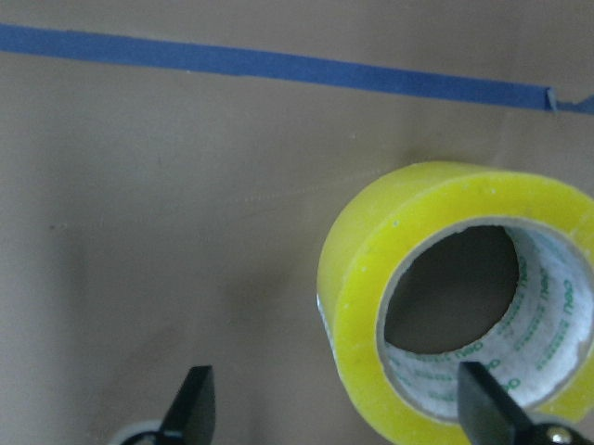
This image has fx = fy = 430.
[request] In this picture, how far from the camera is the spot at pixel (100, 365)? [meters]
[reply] About 0.196 m
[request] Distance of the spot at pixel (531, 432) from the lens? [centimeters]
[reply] About 10.6 cm
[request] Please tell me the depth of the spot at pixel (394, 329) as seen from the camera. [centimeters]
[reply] About 20.3 cm
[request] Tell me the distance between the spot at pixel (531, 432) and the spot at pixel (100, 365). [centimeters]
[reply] About 17.4 cm
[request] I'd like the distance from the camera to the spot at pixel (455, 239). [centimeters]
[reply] About 19.5 cm
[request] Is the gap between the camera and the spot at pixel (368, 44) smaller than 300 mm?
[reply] Yes
